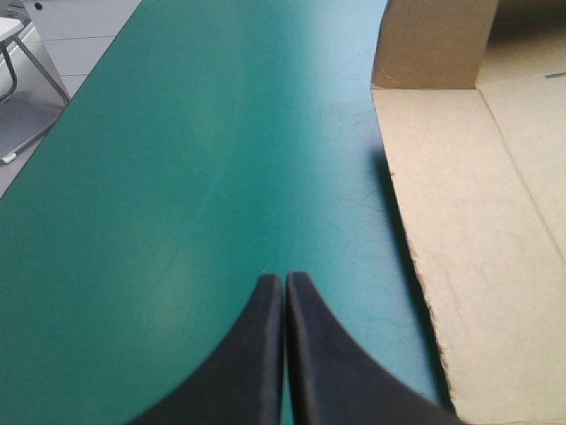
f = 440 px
Question: How far across, left or right, is the spot at (176, 176) from the jaws in meters? Number only. Positive means right.
Answer: -0.092

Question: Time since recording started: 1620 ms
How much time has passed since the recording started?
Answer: 1620 ms have passed since the recording started.

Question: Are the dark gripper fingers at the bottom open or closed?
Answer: Closed, or very nearly

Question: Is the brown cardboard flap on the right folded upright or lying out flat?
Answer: Lying out flat

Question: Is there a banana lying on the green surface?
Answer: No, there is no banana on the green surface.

Question: Give the along-axis distance from the fingertip plane to the spot at (176, 176). [meters] Number only.
Answer: 0.274

